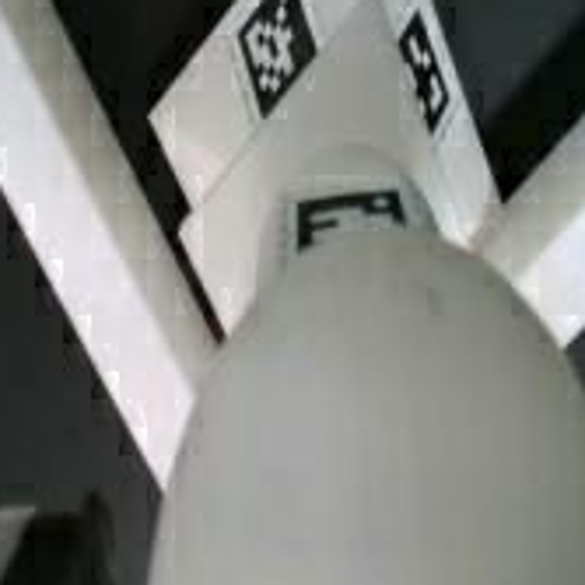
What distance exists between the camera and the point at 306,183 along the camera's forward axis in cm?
11.9

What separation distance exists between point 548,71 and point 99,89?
5.96 inches

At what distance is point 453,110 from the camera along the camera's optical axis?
177mm

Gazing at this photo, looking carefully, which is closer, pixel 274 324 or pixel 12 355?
pixel 274 324

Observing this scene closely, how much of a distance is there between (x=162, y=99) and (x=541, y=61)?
12.7 centimetres

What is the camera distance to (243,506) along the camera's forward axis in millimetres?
63

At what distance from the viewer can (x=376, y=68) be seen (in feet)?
0.41

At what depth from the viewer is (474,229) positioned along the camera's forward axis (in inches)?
7.23

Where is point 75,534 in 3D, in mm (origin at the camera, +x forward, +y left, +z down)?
(78, 30, 19)

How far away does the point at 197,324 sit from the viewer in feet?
0.64

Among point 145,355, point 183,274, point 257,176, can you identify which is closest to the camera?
point 257,176

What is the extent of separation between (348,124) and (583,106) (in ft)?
0.35

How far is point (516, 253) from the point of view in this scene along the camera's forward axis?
0.572ft

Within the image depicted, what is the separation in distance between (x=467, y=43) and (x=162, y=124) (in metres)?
0.10

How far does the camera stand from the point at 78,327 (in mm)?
171

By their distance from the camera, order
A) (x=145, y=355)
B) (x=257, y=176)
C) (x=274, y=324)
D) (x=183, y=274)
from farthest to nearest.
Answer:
(x=183, y=274) > (x=145, y=355) > (x=257, y=176) > (x=274, y=324)

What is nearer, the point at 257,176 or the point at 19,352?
the point at 257,176

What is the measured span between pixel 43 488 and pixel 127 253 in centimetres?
8.4

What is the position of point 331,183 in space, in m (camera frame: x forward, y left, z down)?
(0.117, -0.008, -0.013)

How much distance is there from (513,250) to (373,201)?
0.09m

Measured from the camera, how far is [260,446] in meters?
0.06

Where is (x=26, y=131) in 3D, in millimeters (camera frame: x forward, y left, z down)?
(157, 74, -25)

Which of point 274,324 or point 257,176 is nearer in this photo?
point 274,324
